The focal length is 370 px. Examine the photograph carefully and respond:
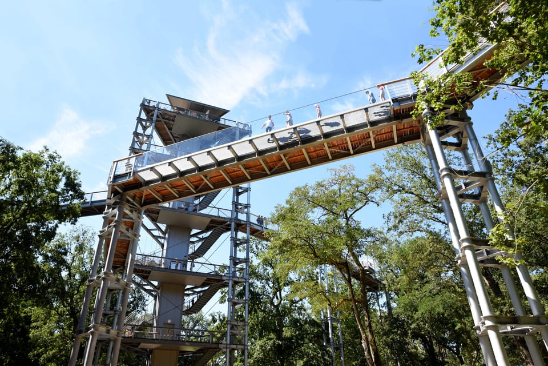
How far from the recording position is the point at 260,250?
34.2 meters

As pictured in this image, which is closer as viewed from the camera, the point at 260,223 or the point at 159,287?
the point at 159,287

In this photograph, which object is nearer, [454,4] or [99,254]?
[454,4]

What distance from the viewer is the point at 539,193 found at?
58.0 feet

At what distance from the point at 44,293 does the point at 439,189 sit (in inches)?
695

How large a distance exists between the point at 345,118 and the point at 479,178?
5353 millimetres

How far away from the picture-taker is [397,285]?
2712cm

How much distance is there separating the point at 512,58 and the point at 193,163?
39.5 ft

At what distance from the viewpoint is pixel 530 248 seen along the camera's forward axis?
2023 centimetres

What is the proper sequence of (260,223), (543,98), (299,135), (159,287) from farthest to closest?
(260,223)
(159,287)
(299,135)
(543,98)

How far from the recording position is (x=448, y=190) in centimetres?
1120

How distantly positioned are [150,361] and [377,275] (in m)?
23.0

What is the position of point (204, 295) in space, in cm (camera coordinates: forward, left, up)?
(2734, 514, -824)

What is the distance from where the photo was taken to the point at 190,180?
58.6 feet

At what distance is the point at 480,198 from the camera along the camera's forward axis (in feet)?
39.1

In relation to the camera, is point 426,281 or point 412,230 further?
point 426,281

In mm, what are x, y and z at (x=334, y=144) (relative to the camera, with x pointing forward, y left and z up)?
(15883, -2593, 1644)

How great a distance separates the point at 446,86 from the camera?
391 inches

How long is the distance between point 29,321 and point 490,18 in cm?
3438

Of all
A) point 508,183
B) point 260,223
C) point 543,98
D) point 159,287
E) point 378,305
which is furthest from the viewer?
point 378,305

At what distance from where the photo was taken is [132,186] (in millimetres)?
17828

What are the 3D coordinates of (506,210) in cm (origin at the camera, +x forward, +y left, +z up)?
(1158, -722, -86)

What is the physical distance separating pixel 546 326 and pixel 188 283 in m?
21.6
